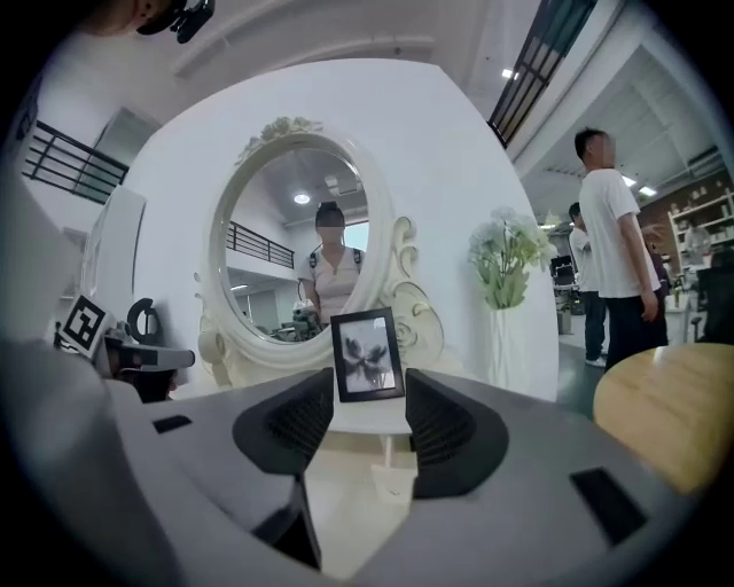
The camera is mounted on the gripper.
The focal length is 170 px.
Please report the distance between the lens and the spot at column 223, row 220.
43.0 cm

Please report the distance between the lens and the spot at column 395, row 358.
28.1 cm

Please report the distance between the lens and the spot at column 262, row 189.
45.1 cm

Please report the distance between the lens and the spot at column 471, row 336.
32.6 cm

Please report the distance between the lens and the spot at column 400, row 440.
20.5 cm

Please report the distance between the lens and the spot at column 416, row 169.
36.6 cm

